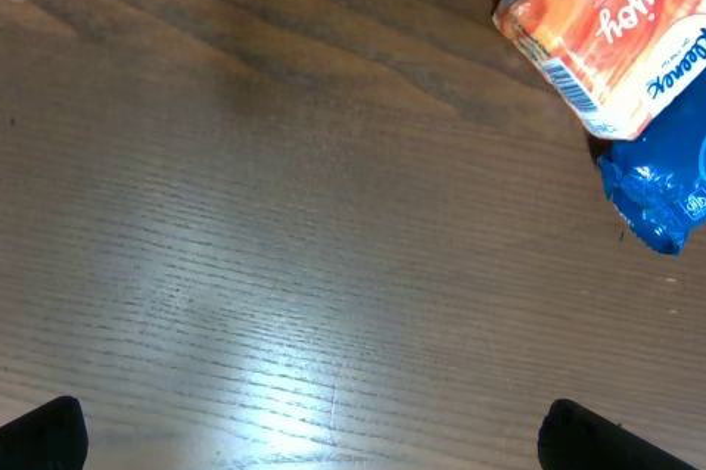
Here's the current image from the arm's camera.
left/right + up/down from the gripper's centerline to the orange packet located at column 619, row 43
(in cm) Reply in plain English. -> To aim the arm at the orange packet located at column 619, row 43, jog it 11.5 centimeters right and 6.6 centimeters up.
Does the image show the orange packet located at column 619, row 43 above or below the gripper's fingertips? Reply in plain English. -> The orange packet located at column 619, row 43 appears above the gripper's fingertips in the image.
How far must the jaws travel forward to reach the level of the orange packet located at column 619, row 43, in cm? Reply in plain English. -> Moving straight along its axis, the tool tip reaches the level of the orange packet located at column 619, row 43 after 12.2 centimeters.
